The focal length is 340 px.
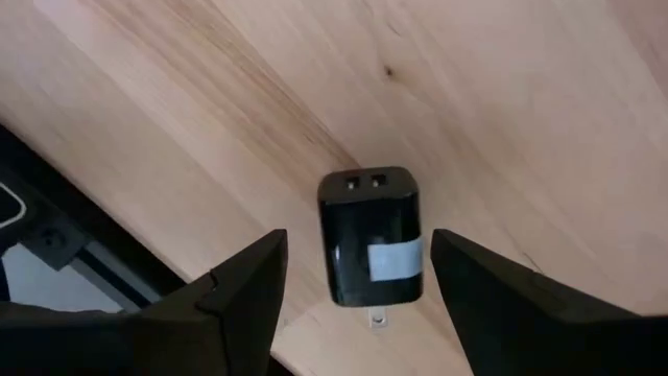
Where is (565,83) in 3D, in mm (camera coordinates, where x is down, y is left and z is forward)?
(-35, -80, 116)

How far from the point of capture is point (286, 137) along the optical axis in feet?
0.421

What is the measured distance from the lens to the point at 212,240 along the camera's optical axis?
0.477 ft

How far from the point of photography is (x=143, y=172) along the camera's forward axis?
137 millimetres

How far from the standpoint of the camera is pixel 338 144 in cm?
12.8

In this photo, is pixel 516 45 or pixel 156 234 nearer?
pixel 516 45

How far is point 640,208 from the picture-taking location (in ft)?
0.421

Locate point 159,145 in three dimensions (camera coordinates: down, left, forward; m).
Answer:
(-0.016, 0.068, 0.133)

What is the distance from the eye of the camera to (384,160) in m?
0.129

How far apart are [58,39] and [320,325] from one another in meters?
0.155

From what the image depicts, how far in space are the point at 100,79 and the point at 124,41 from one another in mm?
18

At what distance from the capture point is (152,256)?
150mm

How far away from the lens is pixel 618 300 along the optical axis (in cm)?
14.2

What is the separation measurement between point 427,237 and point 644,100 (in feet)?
0.289

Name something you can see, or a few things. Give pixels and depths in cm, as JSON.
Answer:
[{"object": "black charger block", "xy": [371, 249], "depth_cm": 10.5}]

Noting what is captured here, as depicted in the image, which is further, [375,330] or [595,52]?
[375,330]

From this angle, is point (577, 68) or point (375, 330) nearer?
point (577, 68)

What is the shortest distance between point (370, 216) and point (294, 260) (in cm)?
5.6
